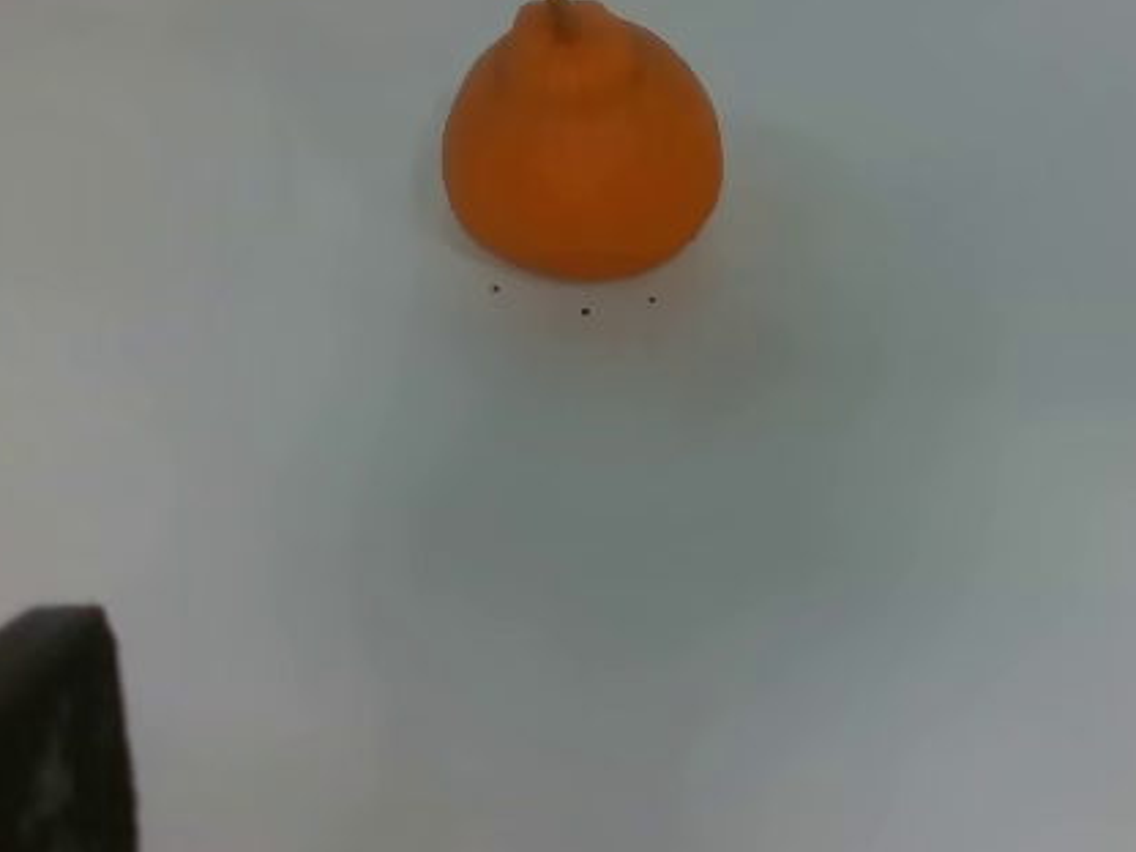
camera depth of the orange: 45.8 cm
the orange - width: 8.1 cm
